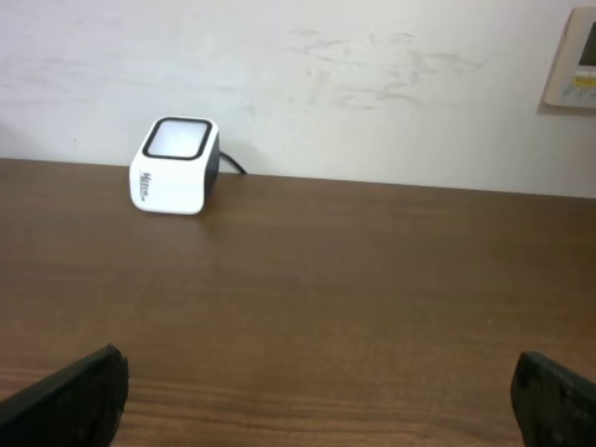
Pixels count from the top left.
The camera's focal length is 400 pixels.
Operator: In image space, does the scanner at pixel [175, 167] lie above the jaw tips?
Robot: yes
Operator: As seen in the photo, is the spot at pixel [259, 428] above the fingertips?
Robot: no
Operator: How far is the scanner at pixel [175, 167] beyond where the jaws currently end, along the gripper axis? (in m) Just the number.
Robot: 0.388
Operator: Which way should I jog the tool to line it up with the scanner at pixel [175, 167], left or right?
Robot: left
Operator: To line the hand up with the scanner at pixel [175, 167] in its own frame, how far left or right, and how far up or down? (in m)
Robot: left by 0.171; down by 0.067
